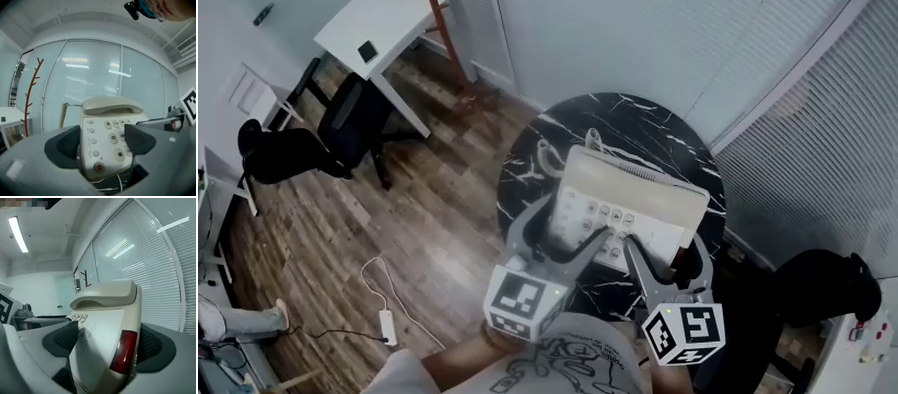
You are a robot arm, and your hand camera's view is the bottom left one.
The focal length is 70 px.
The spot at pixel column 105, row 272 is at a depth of 1.0 m.
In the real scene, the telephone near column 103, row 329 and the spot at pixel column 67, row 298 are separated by 3.4 m, point to point.
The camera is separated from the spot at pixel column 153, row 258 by 0.4 m.
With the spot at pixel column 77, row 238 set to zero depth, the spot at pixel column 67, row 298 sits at 1.1 m.
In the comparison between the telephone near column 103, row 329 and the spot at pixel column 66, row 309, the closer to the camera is the telephone near column 103, row 329.
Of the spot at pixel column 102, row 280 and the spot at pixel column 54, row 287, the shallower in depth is the spot at pixel column 102, row 280.
